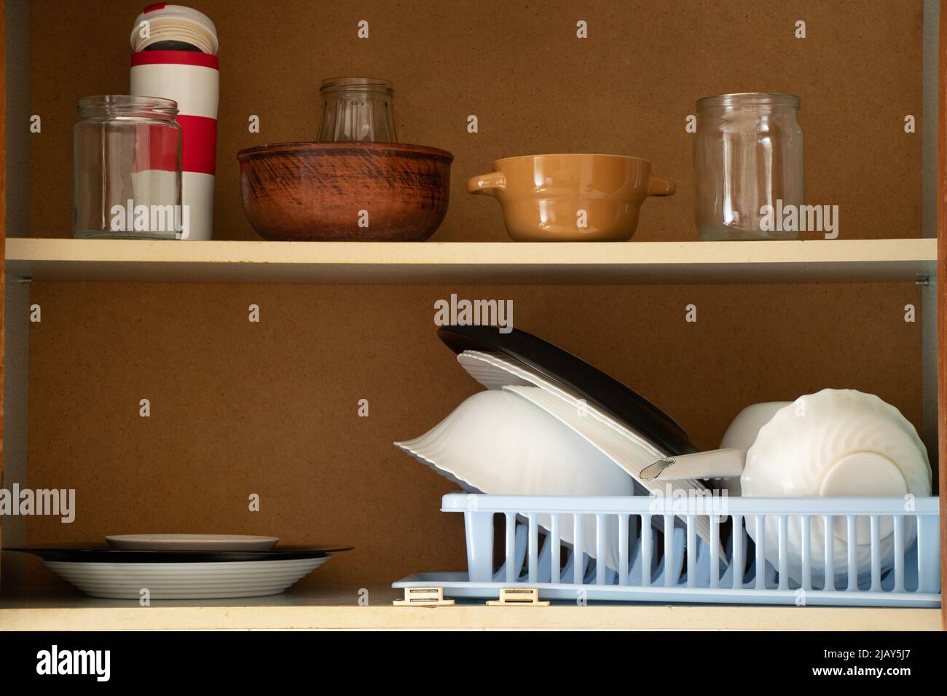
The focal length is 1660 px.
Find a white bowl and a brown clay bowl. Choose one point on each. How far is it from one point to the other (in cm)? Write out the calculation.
White bowl: at (521, 459), depth ≈ 133.1 cm
Brown clay bowl: at (344, 191), depth ≈ 133.0 cm
Difference in the image plane ≈ 25.7 cm
Depth difference = 133.1 - 133.0 = 0.1 cm
Total distance = sqrt(difference in the image plane^2 + depth difference^2) = sqrt(25.7^2 + 0.1^2) = 25.7 cm
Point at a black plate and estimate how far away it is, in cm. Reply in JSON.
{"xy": [574, 381], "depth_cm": 134.9}
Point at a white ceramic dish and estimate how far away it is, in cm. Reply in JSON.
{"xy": [183, 578], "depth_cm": 131.4}
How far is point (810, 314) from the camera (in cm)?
152.0
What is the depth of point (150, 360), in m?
1.523
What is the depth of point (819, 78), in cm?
152.6
